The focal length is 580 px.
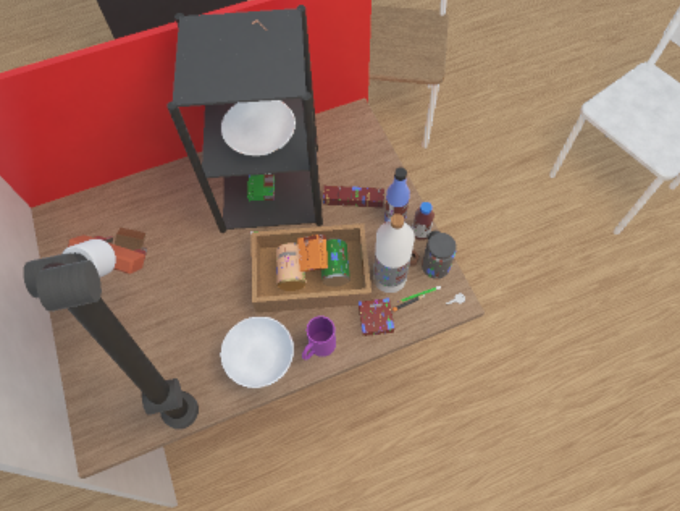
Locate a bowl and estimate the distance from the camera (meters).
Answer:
(257, 351), 1.468 meters

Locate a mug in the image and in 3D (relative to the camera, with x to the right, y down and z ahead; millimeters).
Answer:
(320,333), at (-49, 200, 1485)

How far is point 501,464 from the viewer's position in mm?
2139

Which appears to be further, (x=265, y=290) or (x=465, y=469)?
(x=465, y=469)

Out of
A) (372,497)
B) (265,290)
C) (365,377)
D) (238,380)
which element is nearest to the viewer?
(238,380)

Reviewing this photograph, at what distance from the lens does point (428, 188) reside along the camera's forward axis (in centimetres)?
267.2

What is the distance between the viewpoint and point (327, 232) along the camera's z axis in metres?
1.545

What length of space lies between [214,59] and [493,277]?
1634 mm

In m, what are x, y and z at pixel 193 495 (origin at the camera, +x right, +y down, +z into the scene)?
(-0.529, 0.863, 2.114)

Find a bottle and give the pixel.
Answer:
(393,254)

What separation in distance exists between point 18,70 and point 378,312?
1.015m

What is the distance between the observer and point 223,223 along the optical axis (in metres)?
1.591

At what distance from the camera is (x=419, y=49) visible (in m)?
2.440

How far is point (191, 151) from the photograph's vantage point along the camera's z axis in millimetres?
1285

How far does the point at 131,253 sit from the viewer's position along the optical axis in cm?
115.8

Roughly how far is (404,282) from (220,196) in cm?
59.1

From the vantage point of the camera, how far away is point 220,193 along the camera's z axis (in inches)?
66.31

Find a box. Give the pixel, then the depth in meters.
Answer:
(375, 317), 1.475 meters

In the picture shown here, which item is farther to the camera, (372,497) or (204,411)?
(372,497)

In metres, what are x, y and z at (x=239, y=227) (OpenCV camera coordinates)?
(-0.281, -0.079, 1.625)

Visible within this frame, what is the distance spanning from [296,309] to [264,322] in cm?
10.3
